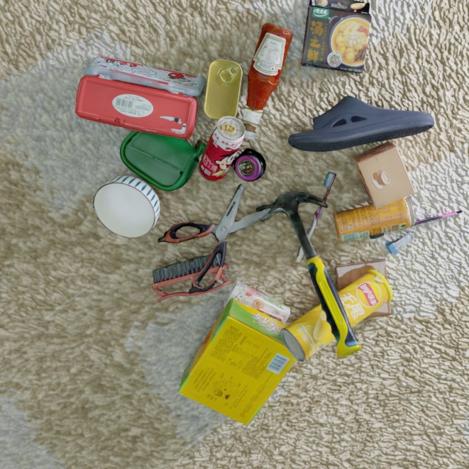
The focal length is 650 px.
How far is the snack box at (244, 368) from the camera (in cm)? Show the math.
Edge pixels: (271, 317), (214, 410)
True span across the line of sight ≈ 20.8 cm
Span in pixels = √((271 − 214)² + (410 − 317)²) = 109 px
Distance = focal length × true span / span in pixels = 650 × 20.8 / 109 = 124.0 cm
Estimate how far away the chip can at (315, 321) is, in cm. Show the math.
Edge pixels: (287, 349), (387, 280)
True span across the line of sight ≈ 22.2 cm
Span in pixels = √((387 − 287)² + (349 − 280)²) = 121 px
Distance = focal length × true span / span in pixels = 650 × 22.2 / 121 = 119.3 cm
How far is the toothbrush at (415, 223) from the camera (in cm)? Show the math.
Edge pixels: (370, 236), (461, 210)
True span across the line of sight ≈ 18.4 cm
Span in pixels = √((461 − 370)² + (236 − 210)²) = 95 px
Distance = focal length × true span / span in pixels = 650 × 18.4 / 95 = 125.9 cm
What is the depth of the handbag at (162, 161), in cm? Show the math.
Edge pixels: (119, 149), (199, 161)
True span across the line of sight ≈ 14.6 cm
Span in pixels = √((199 − 119)² + (161 − 149)²) = 81 px
Distance = focal length × true span / span in pixels = 650 × 14.6 / 81 = 117.2 cm
